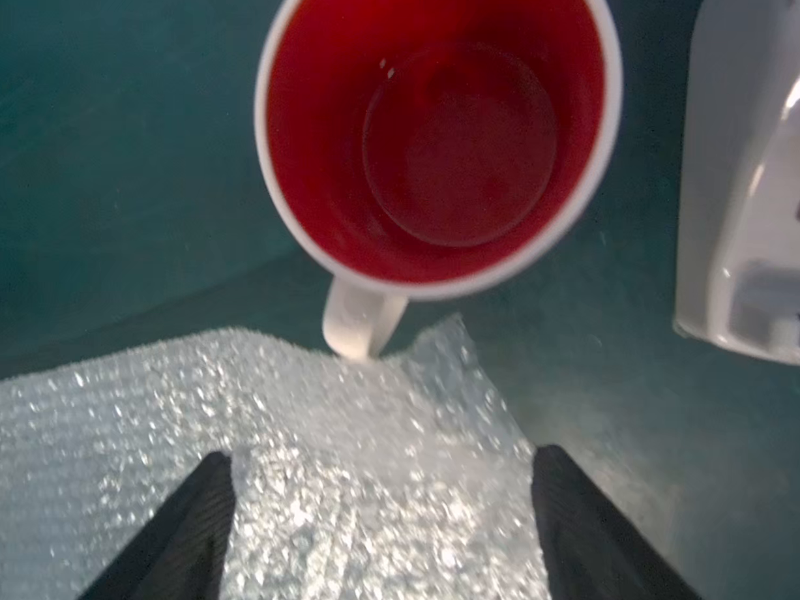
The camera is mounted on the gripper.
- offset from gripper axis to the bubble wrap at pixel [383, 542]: right: 1 cm / down: 11 cm
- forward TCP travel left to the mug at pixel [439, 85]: 12 cm
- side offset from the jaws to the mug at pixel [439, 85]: right: 3 cm
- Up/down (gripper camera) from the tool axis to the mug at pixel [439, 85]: up
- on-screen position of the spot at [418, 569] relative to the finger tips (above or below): below
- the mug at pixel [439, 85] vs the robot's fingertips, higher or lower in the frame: higher
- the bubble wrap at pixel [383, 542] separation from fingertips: 12 cm
